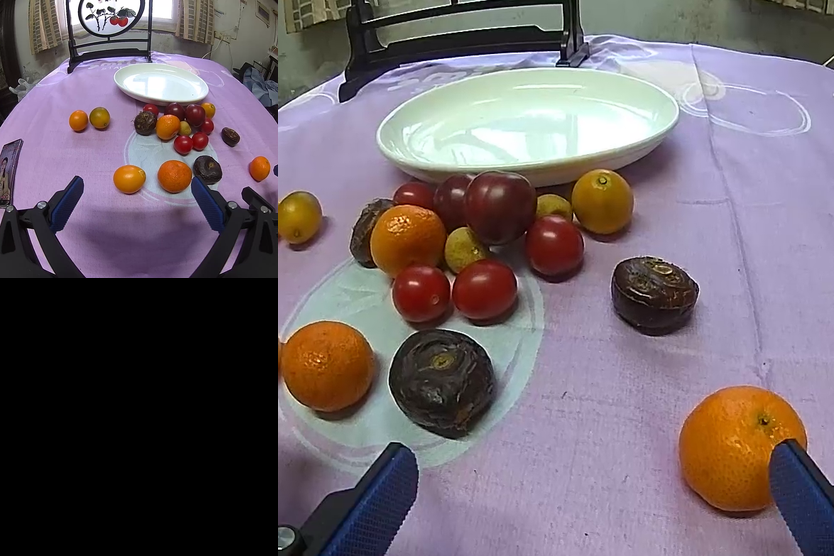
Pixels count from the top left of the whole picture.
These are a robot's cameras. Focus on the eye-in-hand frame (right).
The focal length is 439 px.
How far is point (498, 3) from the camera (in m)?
0.471
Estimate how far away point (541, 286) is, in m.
0.230
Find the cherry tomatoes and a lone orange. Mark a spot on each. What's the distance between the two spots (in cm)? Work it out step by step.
Cherry tomatoes: pixel (486, 291), depth ≈ 20.1 cm
Lone orange: pixel (739, 447), depth ≈ 13.0 cm
Offset in the image plane ≈ 11.1 cm
Depth offset = 20.1 − 13.0 = 7.1 cm
Distance = √(offset in the image plane² + depth offset²) = √(11.1² + 7.1²) = 13.2 cm
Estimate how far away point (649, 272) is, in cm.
20.7
